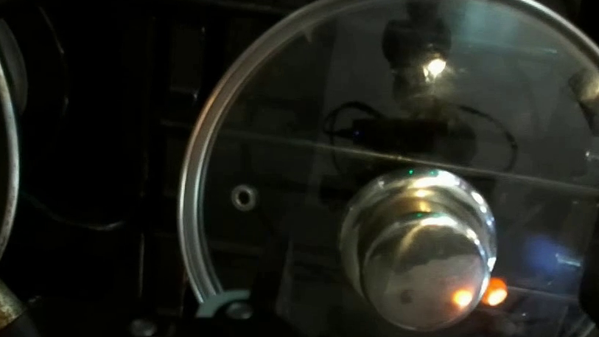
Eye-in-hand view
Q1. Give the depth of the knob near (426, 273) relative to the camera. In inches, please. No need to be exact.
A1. The camera is 7 inches from the knob near (426, 273).

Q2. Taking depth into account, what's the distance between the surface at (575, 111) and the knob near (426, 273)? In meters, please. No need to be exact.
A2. Roughly 0.09 meters in a straight line.

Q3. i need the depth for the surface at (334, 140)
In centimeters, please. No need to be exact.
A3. It's roughly 22 centimeters from the lens.

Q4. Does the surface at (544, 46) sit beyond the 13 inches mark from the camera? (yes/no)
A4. No

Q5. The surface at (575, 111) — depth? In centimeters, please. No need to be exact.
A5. About 21 centimeters.

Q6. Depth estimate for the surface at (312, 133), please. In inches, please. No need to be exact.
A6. 9 inches or so.

